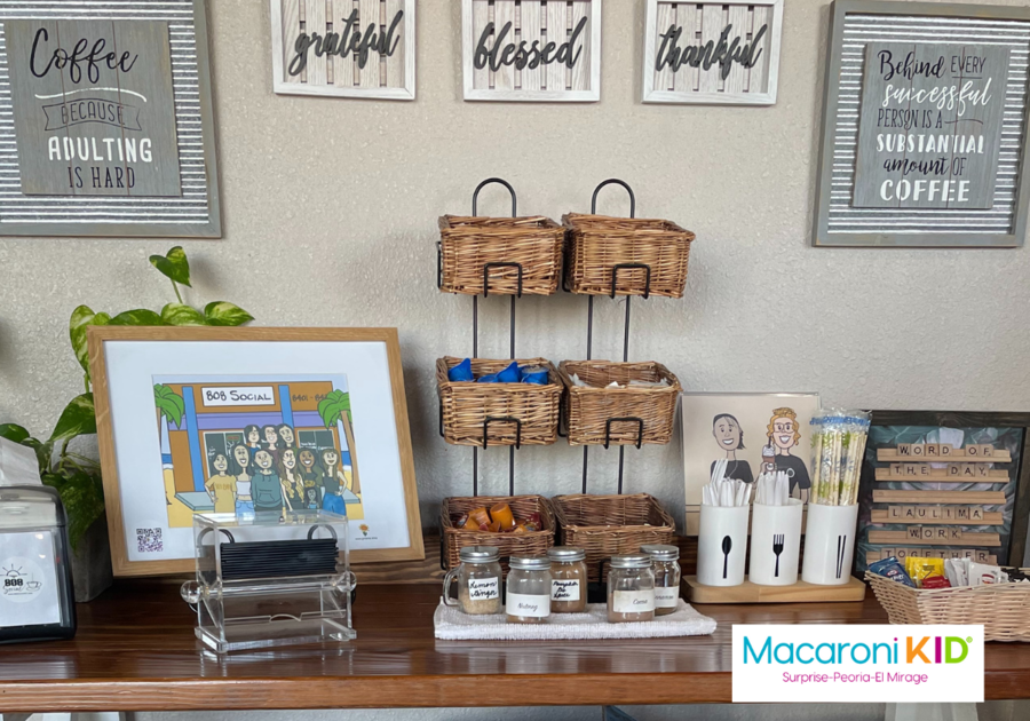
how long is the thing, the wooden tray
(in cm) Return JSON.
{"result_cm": 25}

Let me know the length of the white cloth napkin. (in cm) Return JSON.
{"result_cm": 36}

